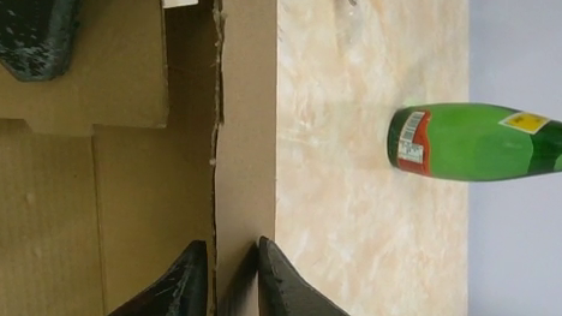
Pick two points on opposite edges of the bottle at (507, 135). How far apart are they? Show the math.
Actual size ≈ 5.6 cm
Endpoints: (507, 108), (507, 178)
Apparent size = 178 - 108 = 70 px
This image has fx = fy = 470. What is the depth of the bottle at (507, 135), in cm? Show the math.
Distance = focal length · actual size / apparent size = 470 · 5.6 / 70 = 37.6 cm
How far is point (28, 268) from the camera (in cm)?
18.9
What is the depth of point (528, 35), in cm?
54.6
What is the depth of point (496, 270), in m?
0.697
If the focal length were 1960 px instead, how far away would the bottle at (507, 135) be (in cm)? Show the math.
Distance = focal length · actual size / apparent size = 1960 · 5.6 / 70 = 156.8 cm
